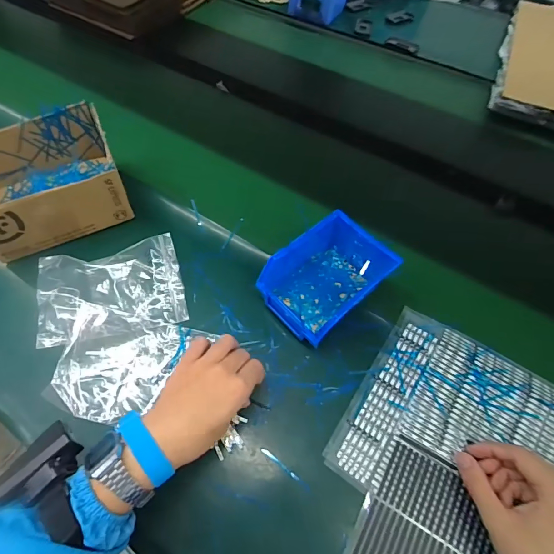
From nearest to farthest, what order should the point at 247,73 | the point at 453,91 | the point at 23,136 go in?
the point at 23,136 → the point at 453,91 → the point at 247,73

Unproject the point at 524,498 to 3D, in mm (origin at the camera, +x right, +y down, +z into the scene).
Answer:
(236, 215, 381)

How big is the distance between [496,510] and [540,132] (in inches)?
29.94

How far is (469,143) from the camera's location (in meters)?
0.76

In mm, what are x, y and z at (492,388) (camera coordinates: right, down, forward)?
(243, 127, 445)

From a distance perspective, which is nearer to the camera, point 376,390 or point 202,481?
point 202,481

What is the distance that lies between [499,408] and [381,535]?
0.631 feet

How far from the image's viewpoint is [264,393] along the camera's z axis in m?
0.42

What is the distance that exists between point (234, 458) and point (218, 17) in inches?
42.54

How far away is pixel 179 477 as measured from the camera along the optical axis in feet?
1.22

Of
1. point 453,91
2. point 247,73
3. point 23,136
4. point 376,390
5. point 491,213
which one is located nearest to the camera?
point 376,390

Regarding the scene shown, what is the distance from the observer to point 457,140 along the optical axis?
774 mm

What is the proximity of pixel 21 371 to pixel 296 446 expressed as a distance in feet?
1.10

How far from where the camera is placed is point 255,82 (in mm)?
1028

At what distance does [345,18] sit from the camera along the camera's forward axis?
0.93 metres

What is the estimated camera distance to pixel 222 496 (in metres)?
0.37

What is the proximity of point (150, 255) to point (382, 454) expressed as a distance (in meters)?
0.37

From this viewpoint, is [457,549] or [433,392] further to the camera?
[433,392]

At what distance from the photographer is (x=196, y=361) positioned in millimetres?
360

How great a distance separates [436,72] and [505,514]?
0.83 metres

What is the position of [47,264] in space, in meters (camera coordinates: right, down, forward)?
(-0.310, -0.017, 0.458)

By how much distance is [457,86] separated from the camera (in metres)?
0.80

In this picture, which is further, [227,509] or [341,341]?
[341,341]
